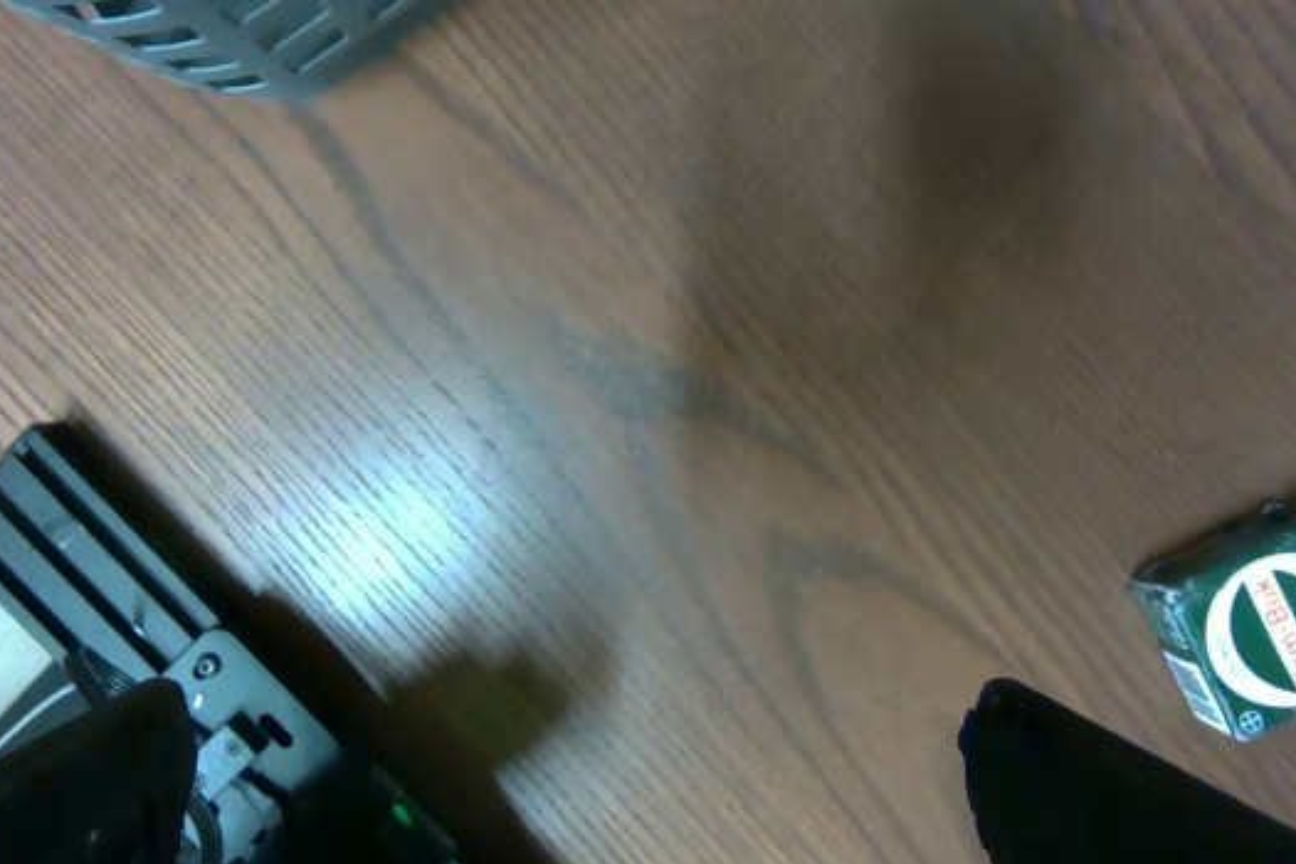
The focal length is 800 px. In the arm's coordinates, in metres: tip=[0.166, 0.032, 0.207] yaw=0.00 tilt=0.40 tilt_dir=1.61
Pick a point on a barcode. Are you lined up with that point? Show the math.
Barcode: pixel (1188, 675)
Where the gripper would land: (577, 502)
Gap right in the image ≈ 0.230 m
Gap up in the image ≈ -0.059 m
Image right, in the arm's axes = (cos(yaw), sin(yaw)) = (cos(0.00), sin(0.00)) = (1.000, 0.000)
Image up, in the arm's axes = (-sin(yaw), cos(yaw)) = (0.000, 1.000)
Move = gap right × image right + gap up × image up = 0.230 × (1.000, 0.000) + (-0.059) × (0.000, 1.000) = (0.230, -0.059) m
Goal = tip + move = (0.166, 0.032) + (0.230, -0.059) = (0.396, -0.027) m
Distance to move = √(0.230² + (-0.059)²) = 0.237 m
Lined up (within 0.02 m)? 0.237 ≥ 0.02, so no
